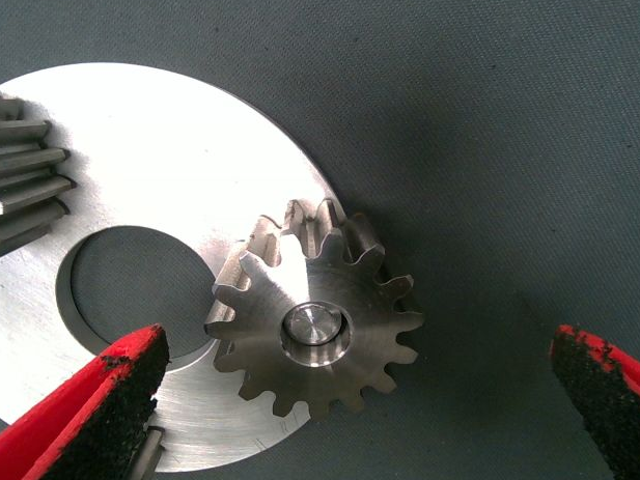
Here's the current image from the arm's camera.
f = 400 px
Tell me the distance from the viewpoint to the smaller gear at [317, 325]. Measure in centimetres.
9.9 centimetres from the camera.

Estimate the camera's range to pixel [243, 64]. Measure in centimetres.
I'd estimate 10.8 centimetres.

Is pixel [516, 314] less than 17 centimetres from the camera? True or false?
True

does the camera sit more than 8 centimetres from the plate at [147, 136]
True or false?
True

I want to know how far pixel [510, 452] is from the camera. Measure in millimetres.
157 millimetres or so.

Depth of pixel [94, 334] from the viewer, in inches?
Its depth is about 5.3 inches.

